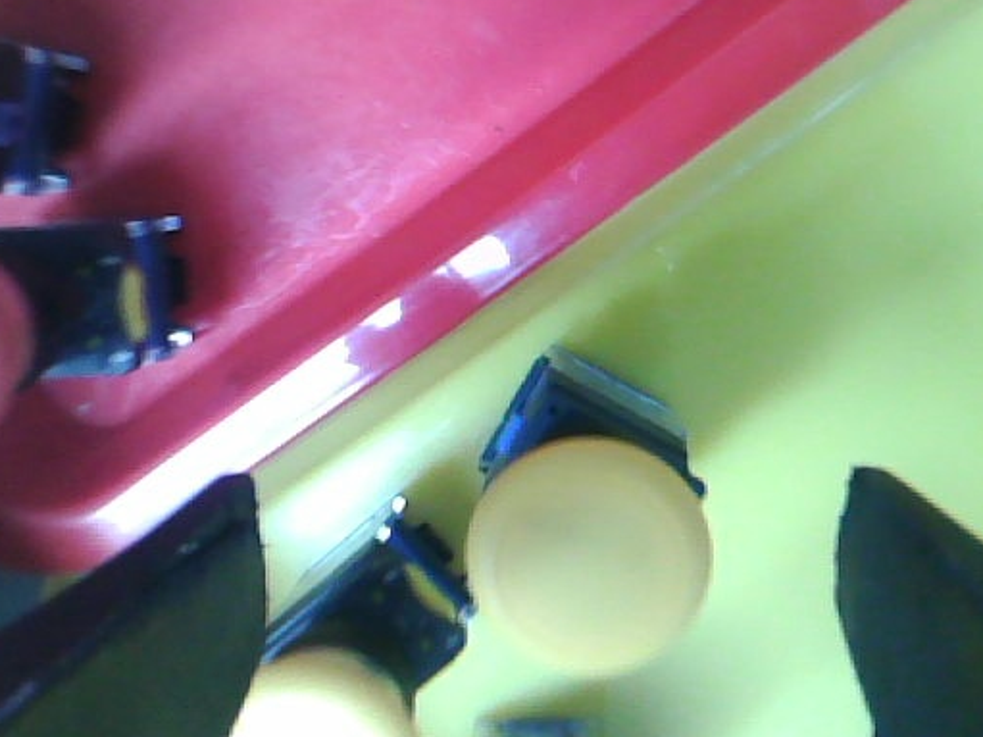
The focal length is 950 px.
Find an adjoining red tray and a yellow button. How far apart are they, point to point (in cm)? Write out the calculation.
Adjoining red tray: pixel (397, 66), depth ≈ 20.9 cm
Yellow button: pixel (589, 543), depth ≈ 14.8 cm
Gap across the image ≈ 9.7 cm
Depth gap = 20.9 - 14.8 = 6.1 cm
Distance = sqrt(gap across the image^2 + depth gap^2) = sqrt(9.7^2 + 6.1^2) = 11.5 cm
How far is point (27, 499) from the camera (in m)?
0.198
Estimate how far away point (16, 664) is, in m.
0.074
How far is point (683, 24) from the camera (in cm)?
20.0
